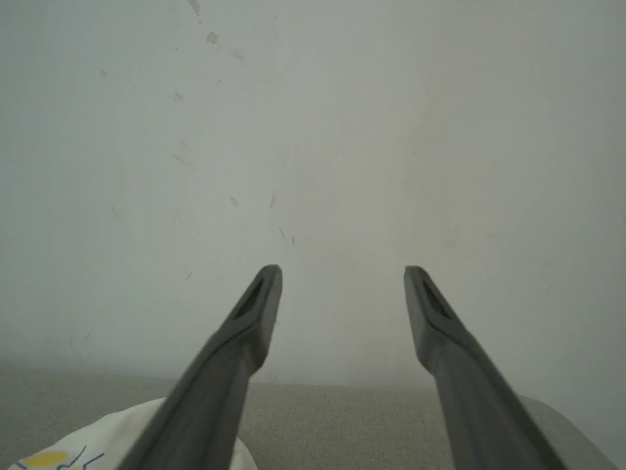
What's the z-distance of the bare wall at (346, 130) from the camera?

That's 48 centimeters.

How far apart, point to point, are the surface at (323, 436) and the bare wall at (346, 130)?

roughly 40 centimeters

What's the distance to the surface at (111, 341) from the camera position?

Estimated at 61 centimeters.

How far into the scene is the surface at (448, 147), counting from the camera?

Close to 47 centimeters.

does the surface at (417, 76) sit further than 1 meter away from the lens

No.

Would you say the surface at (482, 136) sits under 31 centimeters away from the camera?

No.

